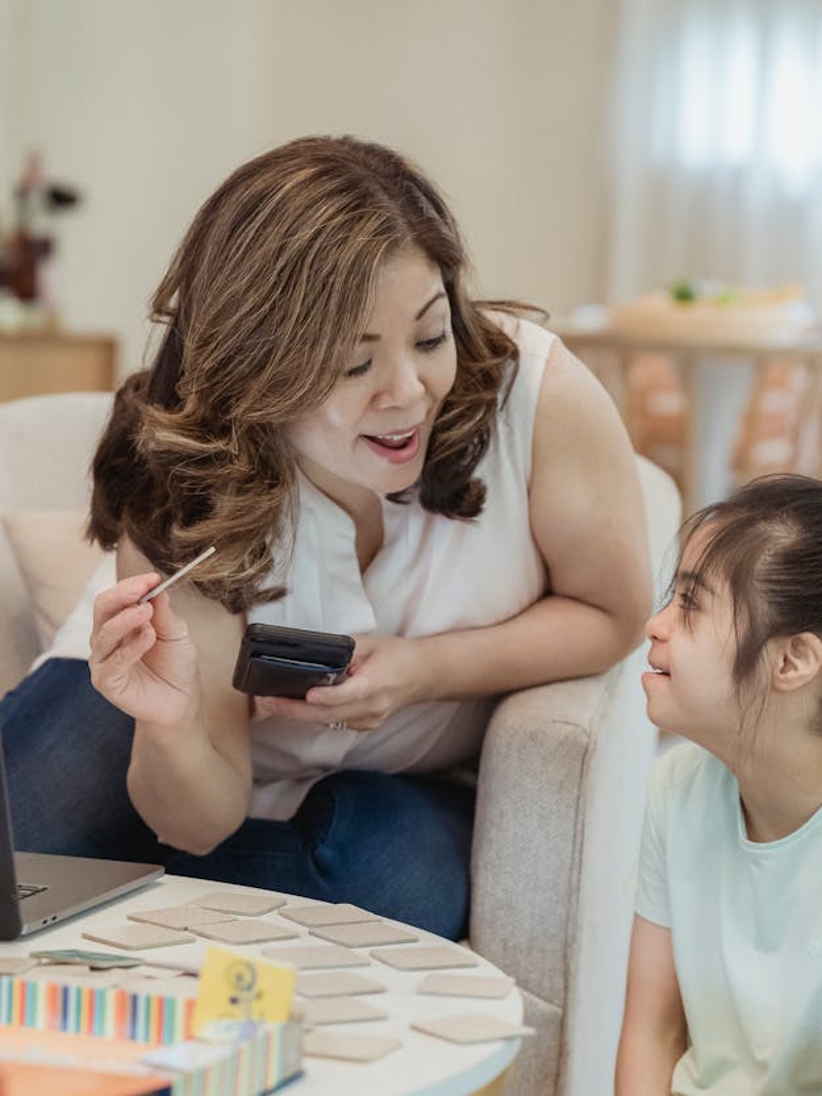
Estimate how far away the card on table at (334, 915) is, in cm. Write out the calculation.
Edges: (278, 910), (379, 916)
Physical span ≈ 7.6 cm
Apparent span = sqrt((379 - 278)^2 + (916 - 910)^2) = 101 px
Focal length ≈ 3660 px
Distance from the camera = focal length * physical span / apparent span = 3660 * 7.6 / 101 = 275.4 cm
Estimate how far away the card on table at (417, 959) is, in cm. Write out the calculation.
Edges: (376, 960), (475, 957)
Physical span ≈ 7.3 cm
Apparent span = sqrt((475 - 376)^2 + (960 - 957)^2) = 99 px
Distance from the camera = focal length * physical span / apparent span = 3660 * 7.3 / 99 = 269.9 cm
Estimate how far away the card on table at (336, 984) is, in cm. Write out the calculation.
Edges: (296, 990), (386, 986)
Physical span ≈ 6.4 cm
Apparent span = sqrt((386 - 296)^2 + (990 - 986)^2) = 90 px
Distance from the camera = focal length * physical span / apparent span = 3660 * 6.4 / 90 = 260.3 cm
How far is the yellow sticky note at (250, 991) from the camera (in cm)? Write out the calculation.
Edges: (196, 991), (295, 991)
Physical span ≈ 6.6 cm
Apparent span = 295 - 196 = 99 px
Distance from the camera = focal length * physical span / apparent span = 3660 * 6.6 / 99 = 244.0 cm
